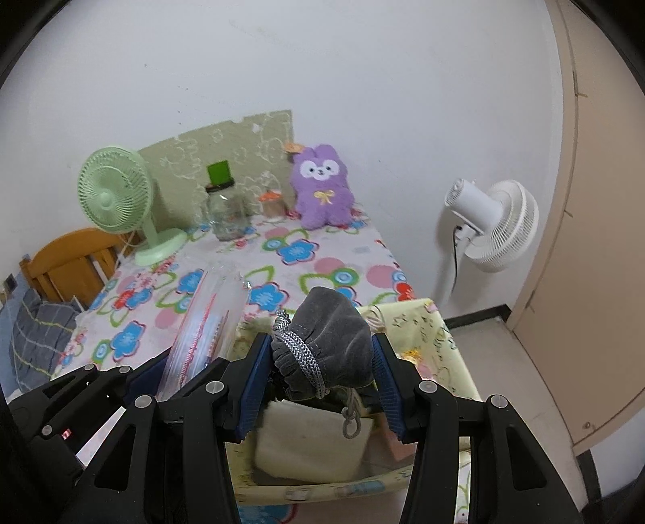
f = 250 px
Does the purple plush bunny span less than 8 cm in width? -> No
For reaching the grey velvet drawstring pouch at [331, 342], does the cream pouch at [311, 439] go up or down in the picture? -> up
Ignoring horizontal offset, is the white floor fan down or up from the pale yellow fabric basket at [440, 334] in the frame? -> up
State whether the cream pouch at [311, 439] lies to the right or left of the pale yellow fabric basket at [440, 334] as seen in the image. -> left
Taking the grey velvet drawstring pouch at [331, 342] as the fixed target, in which direction, right or left, must the white floor fan travel within the frame? -> left
Relative position in the image: is the pale yellow fabric basket at [440, 334] right or left of the purple plush bunny? -> right
